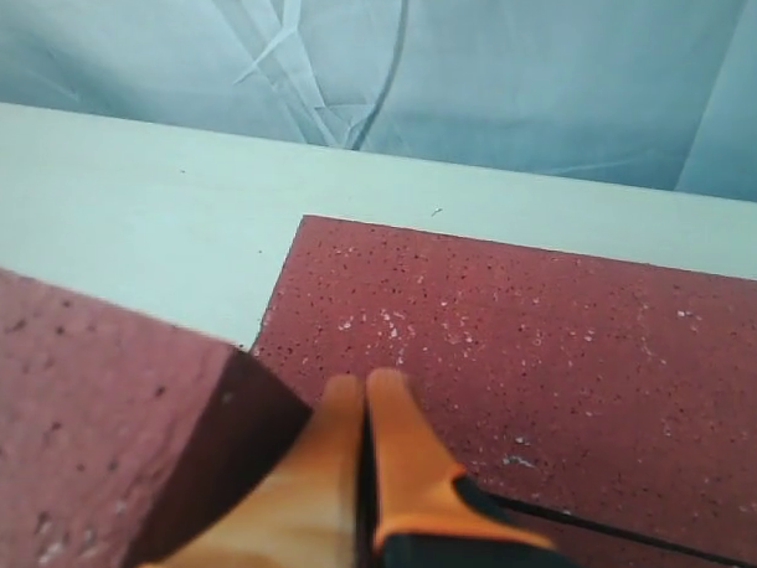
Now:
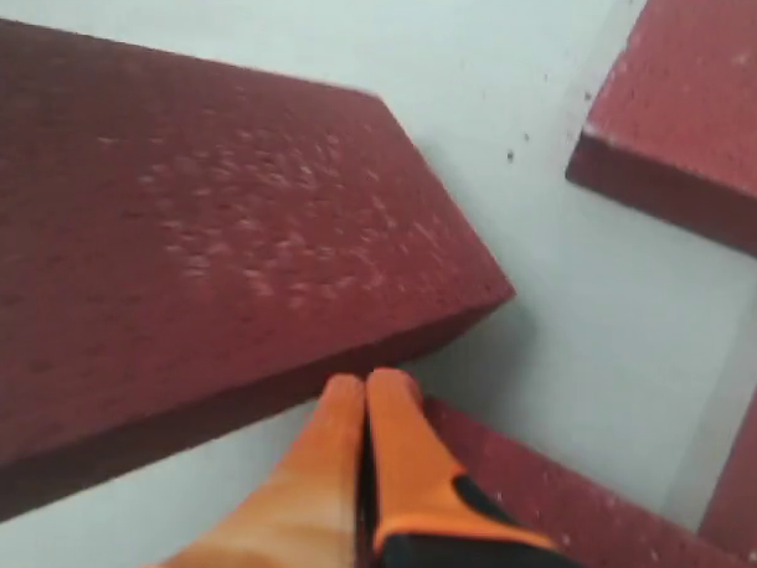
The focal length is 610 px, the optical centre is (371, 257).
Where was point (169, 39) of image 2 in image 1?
out of view
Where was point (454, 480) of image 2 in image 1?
on the gripper
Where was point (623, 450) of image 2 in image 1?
out of view
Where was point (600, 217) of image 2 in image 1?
hidden
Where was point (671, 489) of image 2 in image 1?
out of view
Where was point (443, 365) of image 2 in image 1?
out of view
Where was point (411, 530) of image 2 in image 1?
on the gripper
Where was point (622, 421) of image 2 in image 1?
out of view
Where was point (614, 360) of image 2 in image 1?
out of view
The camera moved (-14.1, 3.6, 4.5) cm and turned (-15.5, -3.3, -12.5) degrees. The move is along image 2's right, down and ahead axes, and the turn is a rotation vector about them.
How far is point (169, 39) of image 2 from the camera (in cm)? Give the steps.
Same point in image 1: out of view, so can't triangulate
Depth ≈ 35.0 cm
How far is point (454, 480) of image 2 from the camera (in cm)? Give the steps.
Same point in image 1: it moves with the camera, so can't triangulate
Depth ≈ 8.0 cm
